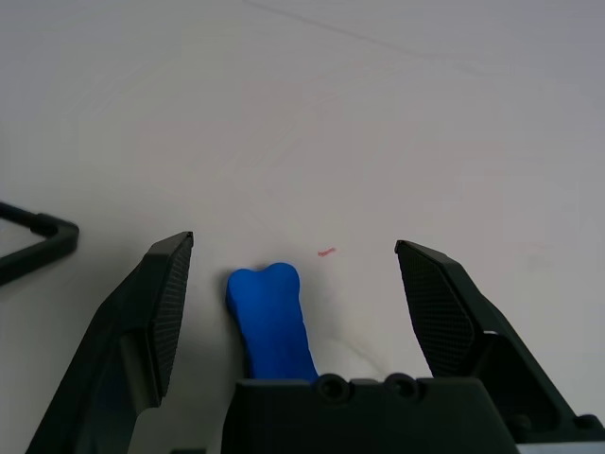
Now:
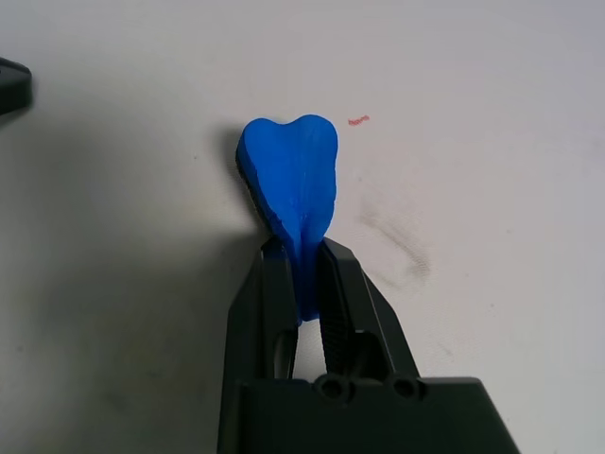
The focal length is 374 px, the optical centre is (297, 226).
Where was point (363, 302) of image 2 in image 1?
on the gripper
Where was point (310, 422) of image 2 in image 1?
on the gripper
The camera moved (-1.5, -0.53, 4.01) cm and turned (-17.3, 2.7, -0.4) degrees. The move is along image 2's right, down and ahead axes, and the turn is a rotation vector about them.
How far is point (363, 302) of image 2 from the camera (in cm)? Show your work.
Match in image 1: it moves with the camera, so can't triangulate
Estimated depth ≈ 9.4 cm
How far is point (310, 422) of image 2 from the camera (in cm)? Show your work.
Match in image 1: it moves with the camera, so can't triangulate
Estimated depth ≈ 6.1 cm
